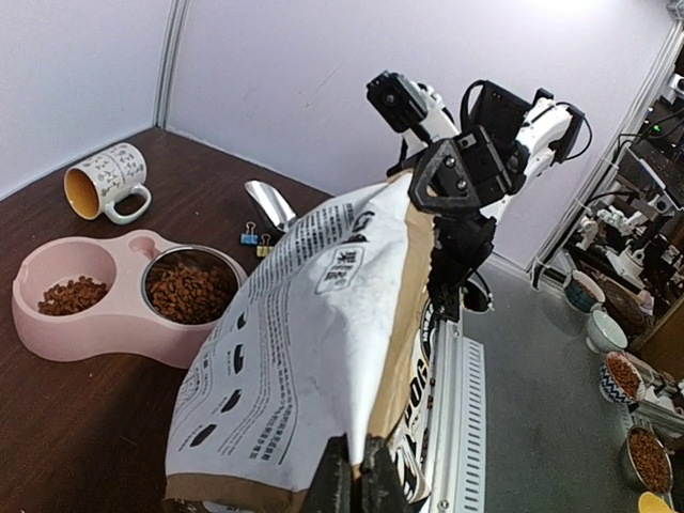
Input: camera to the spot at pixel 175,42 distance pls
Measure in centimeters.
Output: 68.3 centimeters
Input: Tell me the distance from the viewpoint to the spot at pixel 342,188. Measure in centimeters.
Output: 80.5 centimeters
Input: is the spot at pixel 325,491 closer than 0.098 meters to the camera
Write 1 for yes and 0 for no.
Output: 1
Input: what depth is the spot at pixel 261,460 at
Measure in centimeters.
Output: 11.3 centimeters
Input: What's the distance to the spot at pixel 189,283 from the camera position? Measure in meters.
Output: 0.384 meters
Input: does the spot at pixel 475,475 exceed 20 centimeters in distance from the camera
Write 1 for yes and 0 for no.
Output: 1
